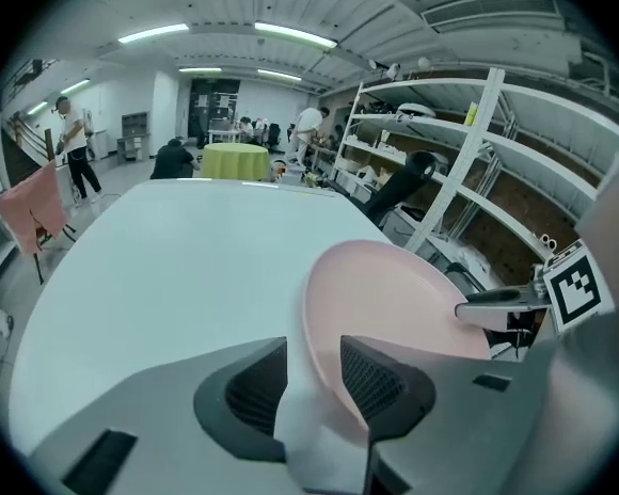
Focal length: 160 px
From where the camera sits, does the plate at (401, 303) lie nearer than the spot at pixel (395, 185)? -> Yep.
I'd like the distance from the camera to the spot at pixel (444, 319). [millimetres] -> 182mm.
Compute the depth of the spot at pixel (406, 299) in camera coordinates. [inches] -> 8.2in.
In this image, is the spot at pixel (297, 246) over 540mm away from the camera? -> Nope.
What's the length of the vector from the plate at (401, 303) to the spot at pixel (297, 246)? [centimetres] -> 17.8cm.
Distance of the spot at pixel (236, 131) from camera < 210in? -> Yep.
